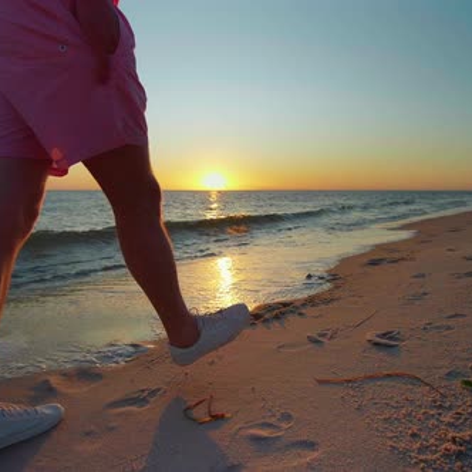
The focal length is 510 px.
The debris on sand seen at (x=378, y=377) or point (x=90, y=43): which one is nearer the camera?
Answer: Looking at the debris on sand seen at (x=378, y=377) and point (x=90, y=43), the camera sits closer to point (x=90, y=43).
The white sneaker seen at (x=212, y=333) or point (x=97, y=39): which one is nearer the camera?
Answer: Looking at the white sneaker seen at (x=212, y=333) and point (x=97, y=39), the camera sits closer to point (x=97, y=39).
Point (x=105, y=137) or point (x=151, y=260): which one is nearer the camera?
Answer: Looking at point (x=105, y=137) and point (x=151, y=260), the camera sits closer to point (x=105, y=137).
